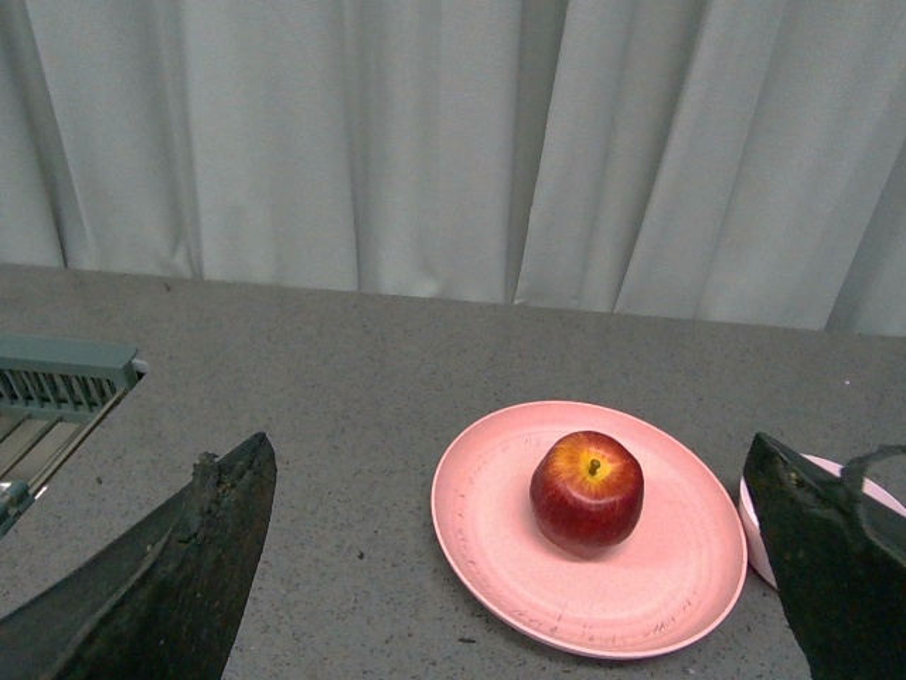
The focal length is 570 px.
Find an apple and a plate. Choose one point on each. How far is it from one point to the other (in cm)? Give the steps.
Apple: at (586, 492), depth ≈ 37.4 cm
Plate: at (661, 588), depth ≈ 39.1 cm
Gap across the image ≈ 9.2 cm
Depth gap = 39.1 - 37.4 = 1.7 cm
Total distance = √(gap across the image² + depth gap²) = √(9.2² + 1.7²) = 9.4 cm
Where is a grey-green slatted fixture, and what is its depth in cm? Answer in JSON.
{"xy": [61, 386], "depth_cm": 60.8}
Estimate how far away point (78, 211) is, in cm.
72.8
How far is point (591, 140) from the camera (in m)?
0.598
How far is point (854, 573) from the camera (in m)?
0.075
